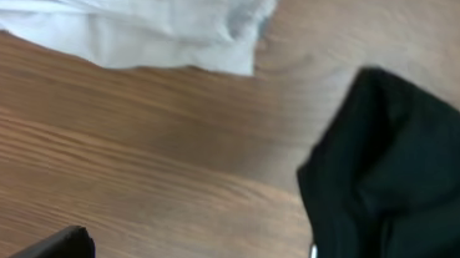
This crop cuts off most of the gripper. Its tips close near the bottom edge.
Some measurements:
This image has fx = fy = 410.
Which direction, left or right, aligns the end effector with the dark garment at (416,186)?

Right.

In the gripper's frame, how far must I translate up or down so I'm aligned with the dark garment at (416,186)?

15.2 centimetres down.

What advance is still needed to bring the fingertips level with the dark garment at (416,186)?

22.4 centimetres.

